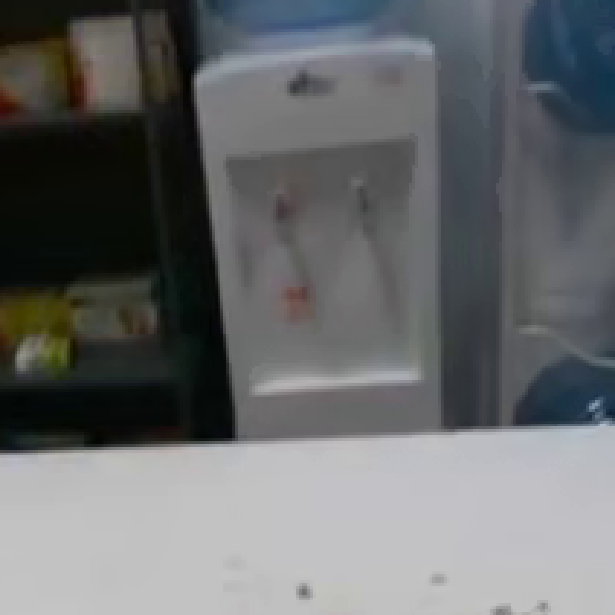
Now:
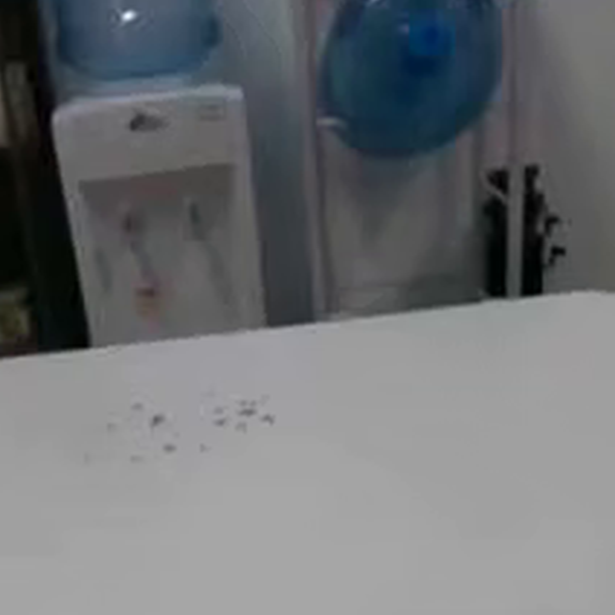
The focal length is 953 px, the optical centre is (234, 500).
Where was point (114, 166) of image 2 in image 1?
[268, 140]
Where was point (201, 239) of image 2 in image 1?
[369, 231]
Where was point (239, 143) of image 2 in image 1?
[424, 114]
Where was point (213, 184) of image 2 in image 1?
[388, 163]
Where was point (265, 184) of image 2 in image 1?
[445, 162]
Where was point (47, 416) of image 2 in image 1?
[145, 600]
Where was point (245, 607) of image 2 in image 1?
out of view
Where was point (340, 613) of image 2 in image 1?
out of view
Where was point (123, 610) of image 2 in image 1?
out of view
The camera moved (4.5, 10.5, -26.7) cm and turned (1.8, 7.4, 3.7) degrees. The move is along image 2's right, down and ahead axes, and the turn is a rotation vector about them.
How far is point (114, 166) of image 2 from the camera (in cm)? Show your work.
Same point in image 1: (268, 140)
Lens distortion: small
Corrected for the turn = (268, 140) rotated by (-1.8, -7.4, -3.7) degrees = (123, 175)
Disparity in x = 123 - 114 = 9 px, too small to triangulate
Estimated depth ≈ 145.4 cm
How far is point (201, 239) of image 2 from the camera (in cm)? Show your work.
Same point in image 1: (369, 231)
Lens distortion: small
Corrected for the turn = (369, 231) rotated by (-1.8, -7.4, -3.7) degrees = (228, 261)
Disparity in x = 228 - 201 = 27 px
Pixels from centre = 228 - 234 = -6 px
Depth = (focal length × move right - pixels from centre × move ahead) / disparity = (953 × 4.5 - (-6) × (-26.7)) / 27 = (4288.5 - 160.2) / 27 = 4128.3 / 27 = 152.9 cm
